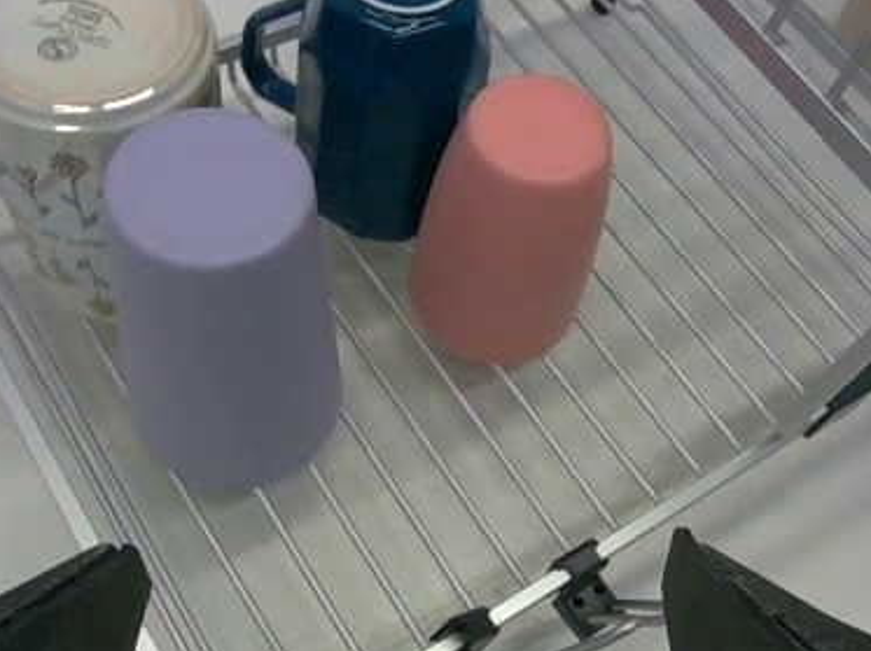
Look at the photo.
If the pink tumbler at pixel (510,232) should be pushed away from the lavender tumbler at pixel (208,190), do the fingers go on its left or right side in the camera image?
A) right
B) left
B) left
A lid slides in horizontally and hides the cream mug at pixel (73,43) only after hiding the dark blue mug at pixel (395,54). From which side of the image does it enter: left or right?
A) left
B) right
B) right
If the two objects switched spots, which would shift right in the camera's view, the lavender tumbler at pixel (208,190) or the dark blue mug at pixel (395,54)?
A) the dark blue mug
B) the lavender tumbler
B) the lavender tumbler
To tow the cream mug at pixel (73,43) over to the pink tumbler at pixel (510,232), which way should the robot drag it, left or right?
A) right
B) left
A) right
